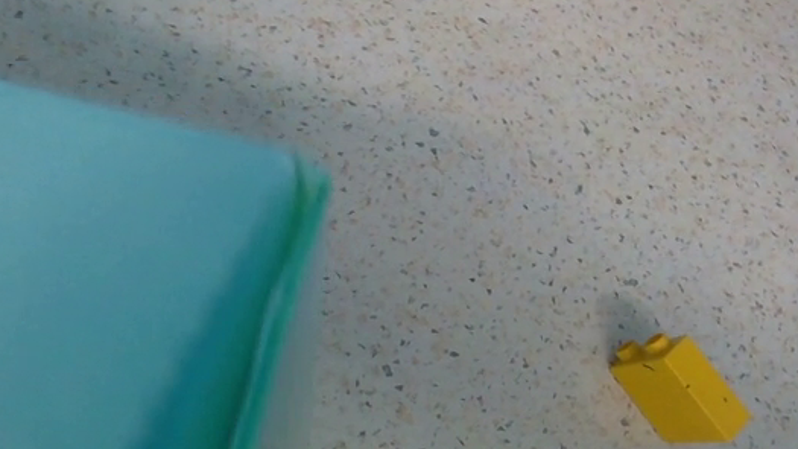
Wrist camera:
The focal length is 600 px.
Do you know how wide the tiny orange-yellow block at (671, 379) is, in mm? 43 millimeters
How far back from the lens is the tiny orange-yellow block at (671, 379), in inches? 8.7 inches
